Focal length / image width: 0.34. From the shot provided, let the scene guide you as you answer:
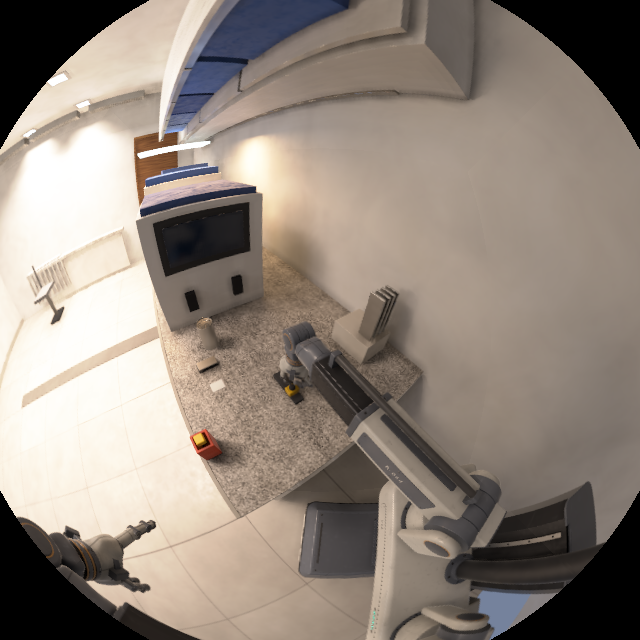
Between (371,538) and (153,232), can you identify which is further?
(371,538)

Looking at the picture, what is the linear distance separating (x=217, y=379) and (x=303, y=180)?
101.0 centimetres

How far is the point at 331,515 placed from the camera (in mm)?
797

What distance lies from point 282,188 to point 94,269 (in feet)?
12.406

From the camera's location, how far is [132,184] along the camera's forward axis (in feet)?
6.927

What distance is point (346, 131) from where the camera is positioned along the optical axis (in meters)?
0.656

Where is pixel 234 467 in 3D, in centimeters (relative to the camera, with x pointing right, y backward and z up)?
(-24.5, -49.3, -42.2)

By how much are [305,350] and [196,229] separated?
608 mm

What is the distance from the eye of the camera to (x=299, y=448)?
1.871 ft

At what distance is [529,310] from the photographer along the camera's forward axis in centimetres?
43.0

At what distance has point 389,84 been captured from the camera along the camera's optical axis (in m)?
0.372

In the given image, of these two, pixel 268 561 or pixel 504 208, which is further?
pixel 268 561

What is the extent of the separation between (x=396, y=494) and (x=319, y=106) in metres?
1.428

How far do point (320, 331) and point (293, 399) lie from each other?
0.357 m

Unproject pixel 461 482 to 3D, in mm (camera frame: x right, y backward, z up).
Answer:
(220, -222, -253)

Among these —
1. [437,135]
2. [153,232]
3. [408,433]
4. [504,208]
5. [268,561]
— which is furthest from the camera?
[268,561]

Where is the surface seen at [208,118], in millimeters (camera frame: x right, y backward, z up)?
(-807, -947, 1459)

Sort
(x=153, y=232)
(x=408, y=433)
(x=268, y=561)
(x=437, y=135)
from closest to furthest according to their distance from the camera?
(x=408, y=433)
(x=437, y=135)
(x=153, y=232)
(x=268, y=561)

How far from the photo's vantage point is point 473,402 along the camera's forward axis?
0.674m

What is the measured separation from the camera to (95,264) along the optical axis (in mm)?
2196

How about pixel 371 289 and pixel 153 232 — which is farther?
pixel 371 289

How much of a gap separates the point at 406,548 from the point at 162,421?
5.603ft

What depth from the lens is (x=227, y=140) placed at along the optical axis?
4.740ft
